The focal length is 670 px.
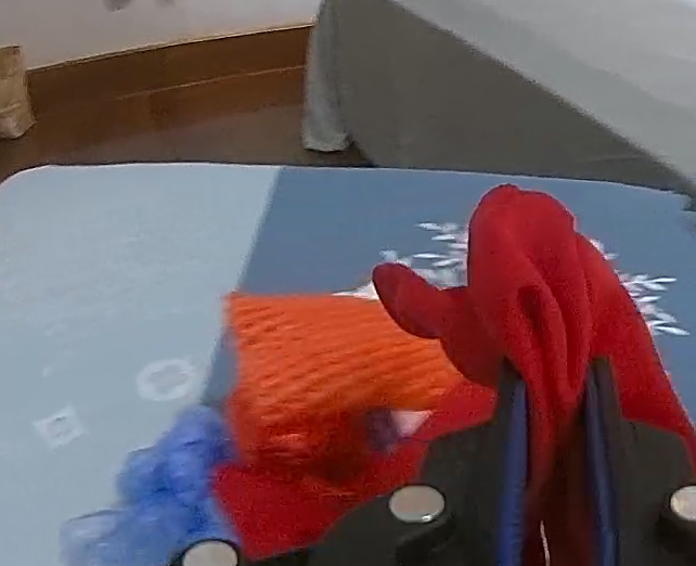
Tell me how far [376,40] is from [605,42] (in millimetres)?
588

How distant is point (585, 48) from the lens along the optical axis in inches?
38.08

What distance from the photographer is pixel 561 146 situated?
34.57 inches

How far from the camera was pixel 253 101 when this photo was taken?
2.134 m

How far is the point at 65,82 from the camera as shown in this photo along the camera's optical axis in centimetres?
200.1

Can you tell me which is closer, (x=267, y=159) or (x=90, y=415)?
(x=90, y=415)

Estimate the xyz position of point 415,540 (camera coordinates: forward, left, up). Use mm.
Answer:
(74, -6, -30)

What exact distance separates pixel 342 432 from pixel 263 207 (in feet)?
0.912

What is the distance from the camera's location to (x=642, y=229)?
17.90 inches

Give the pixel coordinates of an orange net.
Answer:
(323, 363)

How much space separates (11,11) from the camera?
181.3 cm

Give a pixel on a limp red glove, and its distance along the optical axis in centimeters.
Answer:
(551, 352), 10.8 centimeters

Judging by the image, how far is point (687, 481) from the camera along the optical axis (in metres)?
0.079

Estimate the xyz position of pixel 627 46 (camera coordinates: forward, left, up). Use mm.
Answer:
(987, -451, 397)

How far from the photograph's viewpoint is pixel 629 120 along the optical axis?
78.0cm

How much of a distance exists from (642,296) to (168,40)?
203.4 cm

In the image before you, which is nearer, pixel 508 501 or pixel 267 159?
pixel 508 501

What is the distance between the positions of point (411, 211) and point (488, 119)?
25.09 inches
